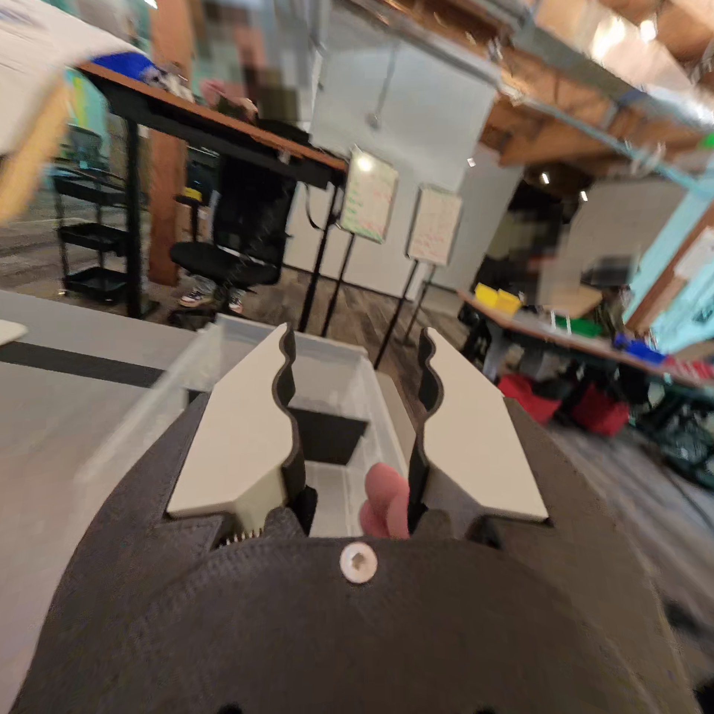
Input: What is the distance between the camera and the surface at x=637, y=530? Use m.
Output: 1.627 m
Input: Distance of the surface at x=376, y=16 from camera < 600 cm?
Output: yes
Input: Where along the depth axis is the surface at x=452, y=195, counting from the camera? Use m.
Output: 1.430 m
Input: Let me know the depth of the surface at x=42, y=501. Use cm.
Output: 24.2 cm
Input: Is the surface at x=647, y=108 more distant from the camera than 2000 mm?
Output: yes
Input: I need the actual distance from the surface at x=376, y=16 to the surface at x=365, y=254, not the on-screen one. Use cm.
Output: 241.8 cm
